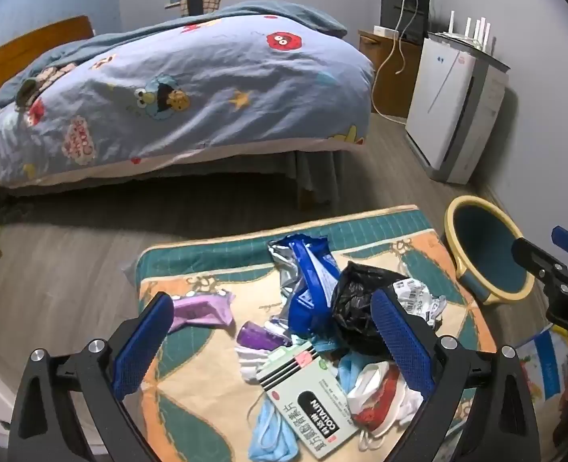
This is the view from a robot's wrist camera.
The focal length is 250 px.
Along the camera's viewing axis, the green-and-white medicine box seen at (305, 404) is 8.1 inches out.
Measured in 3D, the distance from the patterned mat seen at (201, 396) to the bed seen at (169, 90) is 23.2 inches.
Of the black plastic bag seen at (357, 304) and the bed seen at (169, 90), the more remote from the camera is the bed.
